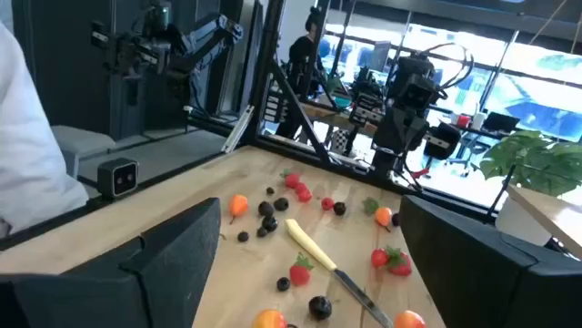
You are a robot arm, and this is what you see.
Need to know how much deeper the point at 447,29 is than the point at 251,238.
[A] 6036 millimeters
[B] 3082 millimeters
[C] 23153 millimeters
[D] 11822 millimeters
B

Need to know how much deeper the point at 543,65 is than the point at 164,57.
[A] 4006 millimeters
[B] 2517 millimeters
B

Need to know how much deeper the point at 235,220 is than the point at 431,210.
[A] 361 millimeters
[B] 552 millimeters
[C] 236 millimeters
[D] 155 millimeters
A

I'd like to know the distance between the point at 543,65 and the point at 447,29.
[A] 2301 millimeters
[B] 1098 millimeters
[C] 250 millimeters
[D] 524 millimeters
B

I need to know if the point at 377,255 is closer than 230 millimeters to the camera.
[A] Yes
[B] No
B

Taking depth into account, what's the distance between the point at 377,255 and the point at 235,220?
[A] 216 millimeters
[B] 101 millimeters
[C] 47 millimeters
A

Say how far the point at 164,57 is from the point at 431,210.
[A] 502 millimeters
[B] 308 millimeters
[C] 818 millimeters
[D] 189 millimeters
C

